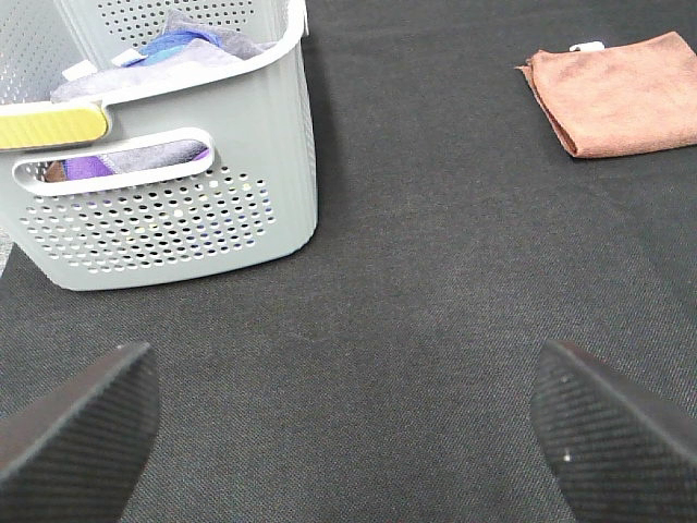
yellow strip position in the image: column 49, row 129
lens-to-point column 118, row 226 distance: 36.7 cm
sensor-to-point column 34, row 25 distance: 48.3 cm
